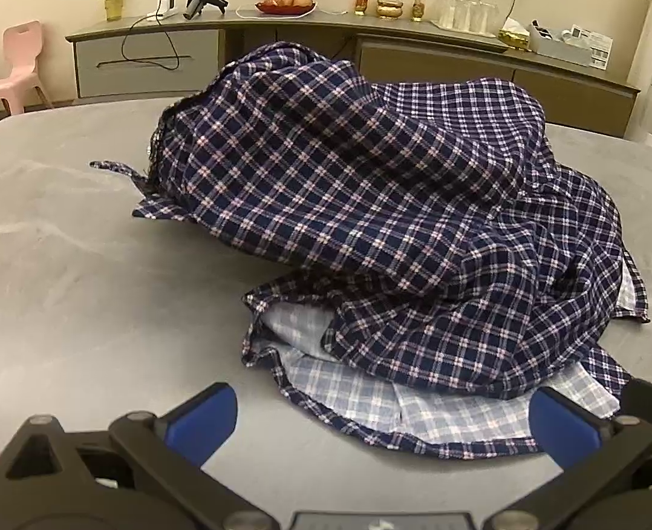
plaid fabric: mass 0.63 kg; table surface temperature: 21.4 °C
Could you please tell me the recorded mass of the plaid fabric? 0.63 kg
What is the distance between the camera and the point at (464, 14)? [centimeters] Round it. Leave out the unit. 168
Estimate how far from the lens the point at (380, 495) is. [centimeters] Round it. Leave out the unit. 18
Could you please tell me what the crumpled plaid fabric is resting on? The crumpled plaid fabric is resting on a grey table.
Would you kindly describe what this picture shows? A crumpled navy plaid garment lies on a grey table in front of a gripper with blue pads, with a cabinet and a small pink chair in the background.
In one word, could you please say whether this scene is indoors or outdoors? Indoors
